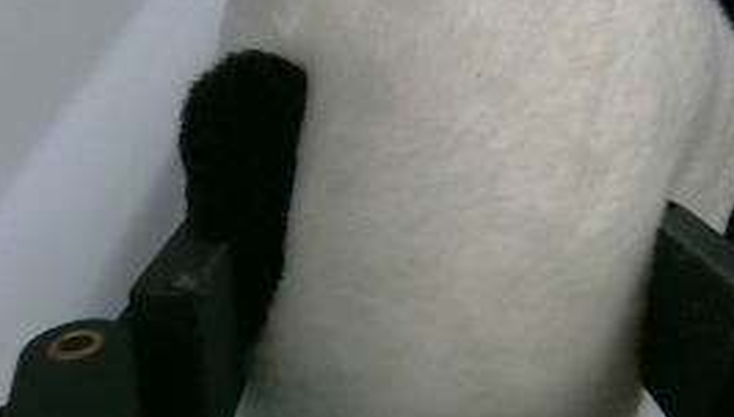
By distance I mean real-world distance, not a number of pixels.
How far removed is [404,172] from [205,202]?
0.03 m

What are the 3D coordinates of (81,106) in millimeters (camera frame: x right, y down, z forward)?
(-99, -36, 209)

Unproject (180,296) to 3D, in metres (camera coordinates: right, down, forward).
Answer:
(-0.022, 0.011, 0.073)

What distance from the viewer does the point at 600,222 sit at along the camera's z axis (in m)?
0.08

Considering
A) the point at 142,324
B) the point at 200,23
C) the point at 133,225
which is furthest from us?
the point at 200,23

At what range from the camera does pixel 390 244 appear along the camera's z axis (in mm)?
81

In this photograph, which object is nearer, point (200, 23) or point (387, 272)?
point (387, 272)

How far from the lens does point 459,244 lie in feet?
0.26

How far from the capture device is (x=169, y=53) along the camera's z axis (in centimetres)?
22.5

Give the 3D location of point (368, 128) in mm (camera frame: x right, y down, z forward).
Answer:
(0, -11, 81)

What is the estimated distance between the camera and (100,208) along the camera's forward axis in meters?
0.20

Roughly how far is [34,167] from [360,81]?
159mm

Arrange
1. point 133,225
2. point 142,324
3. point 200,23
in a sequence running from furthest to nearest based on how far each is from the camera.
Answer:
1. point 200,23
2. point 133,225
3. point 142,324

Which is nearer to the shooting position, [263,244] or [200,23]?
[263,244]

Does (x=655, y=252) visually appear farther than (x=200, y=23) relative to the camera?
No

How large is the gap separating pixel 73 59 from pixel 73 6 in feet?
0.08

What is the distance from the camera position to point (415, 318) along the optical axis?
0.269 feet

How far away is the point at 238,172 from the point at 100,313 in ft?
0.39

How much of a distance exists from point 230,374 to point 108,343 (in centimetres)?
2.0

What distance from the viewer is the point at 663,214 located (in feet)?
0.28

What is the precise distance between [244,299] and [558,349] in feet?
0.15

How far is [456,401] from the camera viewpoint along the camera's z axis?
0.08 meters

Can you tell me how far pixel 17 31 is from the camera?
218 mm
